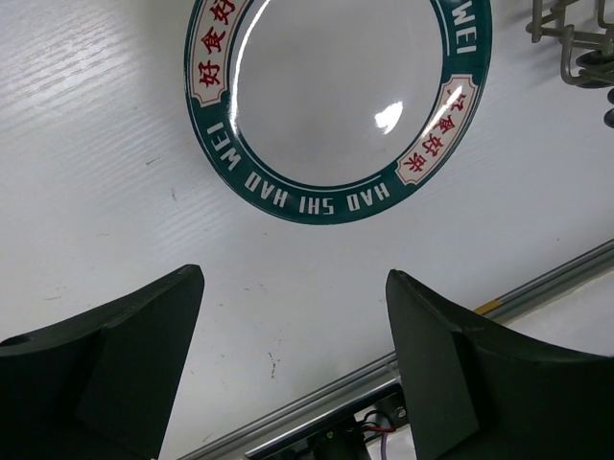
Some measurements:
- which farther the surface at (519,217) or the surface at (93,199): The surface at (519,217)
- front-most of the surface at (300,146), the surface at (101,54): The surface at (101,54)
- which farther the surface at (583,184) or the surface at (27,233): The surface at (583,184)
